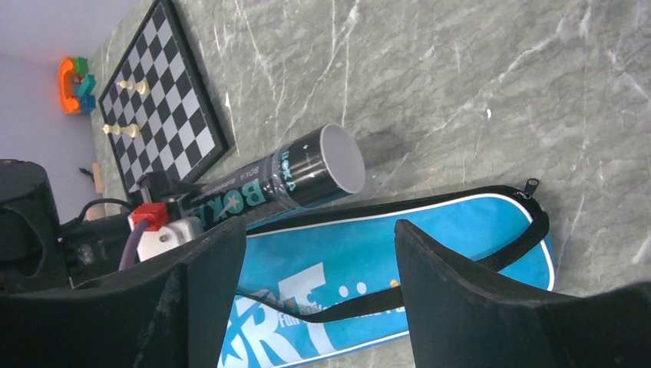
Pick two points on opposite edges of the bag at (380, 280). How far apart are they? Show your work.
Real size ≈ 13.6 cm
Edges: (364, 207), (393, 338)
Size in the image = √((393 - 364)² + (338 - 207)²) = 134 px
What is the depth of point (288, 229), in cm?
41.8
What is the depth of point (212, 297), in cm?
10.8
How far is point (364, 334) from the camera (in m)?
0.349
